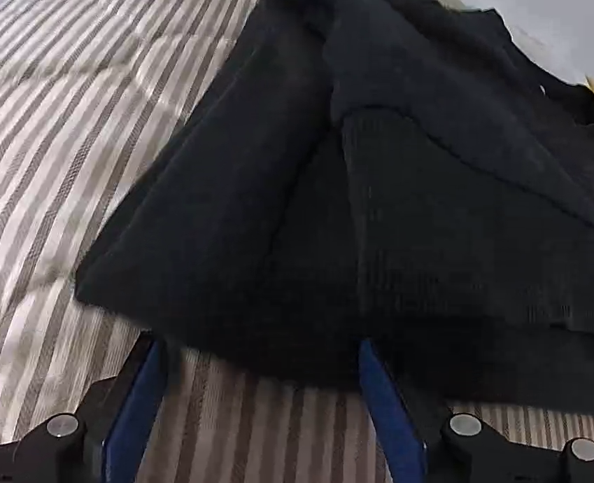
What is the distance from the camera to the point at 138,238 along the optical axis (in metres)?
0.112

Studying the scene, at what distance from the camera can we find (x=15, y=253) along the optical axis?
11.1cm

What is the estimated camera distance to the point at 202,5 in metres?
0.232

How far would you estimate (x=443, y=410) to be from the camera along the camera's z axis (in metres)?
0.084

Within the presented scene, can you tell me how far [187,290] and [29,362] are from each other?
0.049m

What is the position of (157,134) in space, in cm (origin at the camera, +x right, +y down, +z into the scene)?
(-5.4, -4.2, 15.9)

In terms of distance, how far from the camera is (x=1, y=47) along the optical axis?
0.155 metres

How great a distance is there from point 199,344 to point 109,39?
0.161 meters

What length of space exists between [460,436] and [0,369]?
0.367 ft

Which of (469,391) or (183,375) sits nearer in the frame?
(183,375)

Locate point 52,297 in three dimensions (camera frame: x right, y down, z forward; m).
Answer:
(-0.070, 0.016, 0.109)

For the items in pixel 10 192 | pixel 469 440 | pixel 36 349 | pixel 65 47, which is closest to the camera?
pixel 469 440

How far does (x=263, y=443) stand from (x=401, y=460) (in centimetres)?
4.4

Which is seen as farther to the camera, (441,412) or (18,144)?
(18,144)

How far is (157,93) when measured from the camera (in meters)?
0.173

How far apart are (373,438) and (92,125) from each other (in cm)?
15.0

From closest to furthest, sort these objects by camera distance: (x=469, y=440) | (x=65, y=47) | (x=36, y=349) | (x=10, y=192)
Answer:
(x=469, y=440), (x=36, y=349), (x=10, y=192), (x=65, y=47)

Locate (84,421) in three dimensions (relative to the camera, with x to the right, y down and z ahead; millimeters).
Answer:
(-42, 36, 73)

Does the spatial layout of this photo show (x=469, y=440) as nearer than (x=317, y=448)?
Yes

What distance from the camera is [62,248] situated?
0.390 ft

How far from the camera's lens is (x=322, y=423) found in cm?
12.0

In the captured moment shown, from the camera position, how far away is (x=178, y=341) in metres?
0.113
